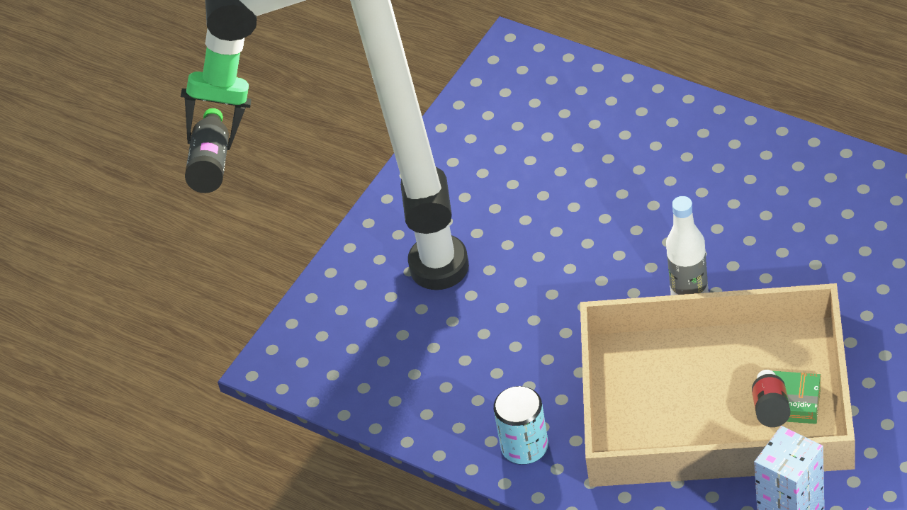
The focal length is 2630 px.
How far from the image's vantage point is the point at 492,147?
445.3 centimetres

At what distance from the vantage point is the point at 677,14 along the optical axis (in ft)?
18.27

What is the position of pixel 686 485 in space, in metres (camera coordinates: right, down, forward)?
(0.352, 0.348, 3.966)

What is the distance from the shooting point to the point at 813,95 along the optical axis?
17.628 ft

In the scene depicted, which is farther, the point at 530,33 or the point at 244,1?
the point at 530,33

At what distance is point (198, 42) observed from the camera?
569.0 cm

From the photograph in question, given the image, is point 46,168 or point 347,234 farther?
point 46,168

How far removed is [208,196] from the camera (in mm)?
5399

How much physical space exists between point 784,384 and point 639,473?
0.26m

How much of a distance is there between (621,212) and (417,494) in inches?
32.14

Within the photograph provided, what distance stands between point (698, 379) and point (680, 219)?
25.8 cm

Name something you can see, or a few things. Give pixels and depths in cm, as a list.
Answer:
- can (521, 425): 394.5 cm

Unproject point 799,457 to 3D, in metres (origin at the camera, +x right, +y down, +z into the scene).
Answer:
(0.491, 0.287, 3.727)

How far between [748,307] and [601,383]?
0.26 m

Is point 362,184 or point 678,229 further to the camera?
point 362,184

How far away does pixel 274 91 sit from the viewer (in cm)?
556.9

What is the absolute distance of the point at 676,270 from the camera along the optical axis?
13.466 ft

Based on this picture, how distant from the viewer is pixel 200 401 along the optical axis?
5.06 metres
